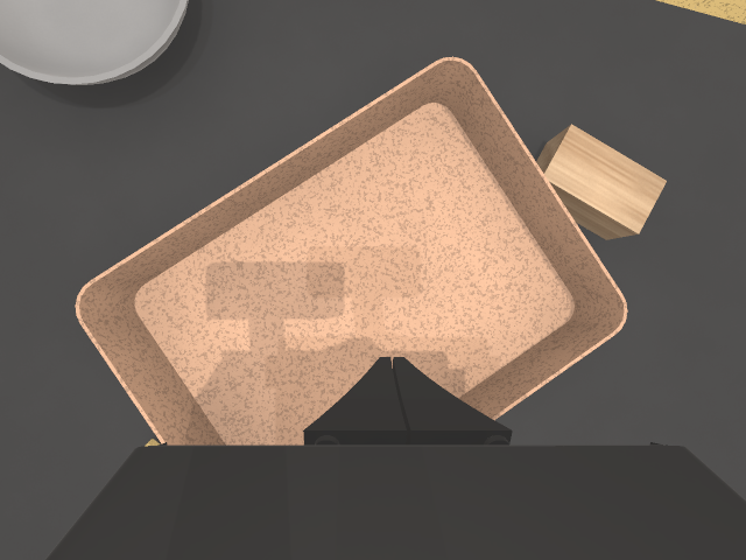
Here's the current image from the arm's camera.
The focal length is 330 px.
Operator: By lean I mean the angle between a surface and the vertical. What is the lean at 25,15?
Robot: ~55°
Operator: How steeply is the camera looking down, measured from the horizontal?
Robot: ~87°
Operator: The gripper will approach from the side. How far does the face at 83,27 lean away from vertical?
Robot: ~90°
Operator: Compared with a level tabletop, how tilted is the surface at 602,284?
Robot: ~90°
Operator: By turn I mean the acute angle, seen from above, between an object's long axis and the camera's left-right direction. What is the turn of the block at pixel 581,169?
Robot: ~29°
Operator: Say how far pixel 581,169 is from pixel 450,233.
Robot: ~3 inches
